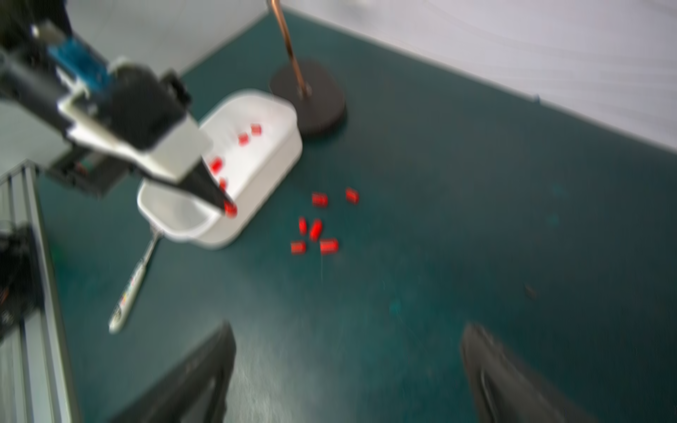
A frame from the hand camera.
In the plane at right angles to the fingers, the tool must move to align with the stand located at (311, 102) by 6.5 centimeters to the left and 5.2 centimeters up.
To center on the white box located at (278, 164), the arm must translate left.
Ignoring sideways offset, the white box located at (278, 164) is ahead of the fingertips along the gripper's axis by 29.8 centimeters.
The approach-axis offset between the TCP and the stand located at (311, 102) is 43.7 centimeters.
